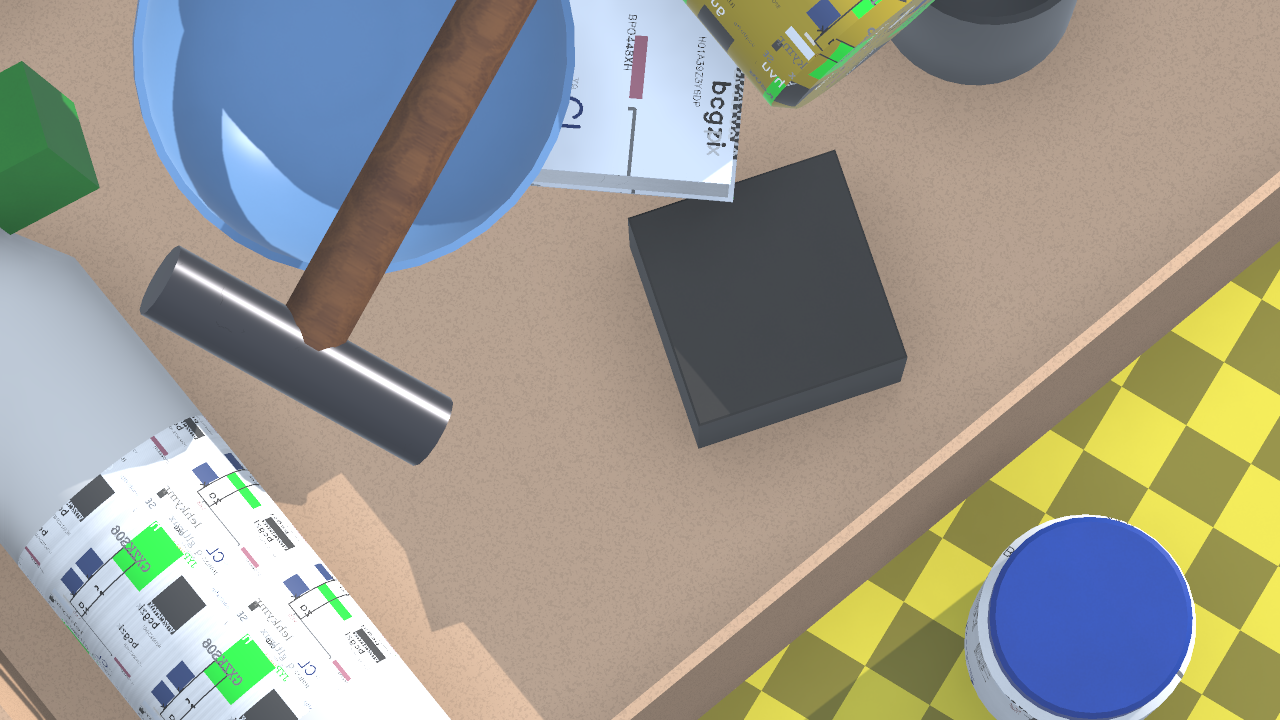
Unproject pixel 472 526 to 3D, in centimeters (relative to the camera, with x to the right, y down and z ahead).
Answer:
(-6.4, 6.3, 175.4)

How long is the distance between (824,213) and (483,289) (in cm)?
14.3

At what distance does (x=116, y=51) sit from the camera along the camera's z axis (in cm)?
178.6

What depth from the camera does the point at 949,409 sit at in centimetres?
176.0

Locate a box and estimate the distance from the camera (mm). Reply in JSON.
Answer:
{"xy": [767, 299], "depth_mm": 1707}

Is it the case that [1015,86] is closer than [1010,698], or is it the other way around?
[1010,698]

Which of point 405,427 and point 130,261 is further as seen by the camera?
point 130,261

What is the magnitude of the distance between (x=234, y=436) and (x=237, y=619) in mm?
119

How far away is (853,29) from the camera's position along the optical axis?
1.604 meters

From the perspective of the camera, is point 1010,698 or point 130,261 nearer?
point 1010,698

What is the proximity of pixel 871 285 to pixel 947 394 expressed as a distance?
74mm

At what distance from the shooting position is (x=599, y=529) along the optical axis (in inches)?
69.04

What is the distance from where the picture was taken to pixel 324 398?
5.196 feet

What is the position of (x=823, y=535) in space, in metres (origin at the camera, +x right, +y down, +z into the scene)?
(0.070, 0.067, 1.752)

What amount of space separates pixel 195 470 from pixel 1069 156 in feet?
1.181

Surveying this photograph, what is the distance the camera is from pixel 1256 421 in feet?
5.777

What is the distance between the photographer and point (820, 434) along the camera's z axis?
175.9 cm

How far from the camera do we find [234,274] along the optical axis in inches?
69.73
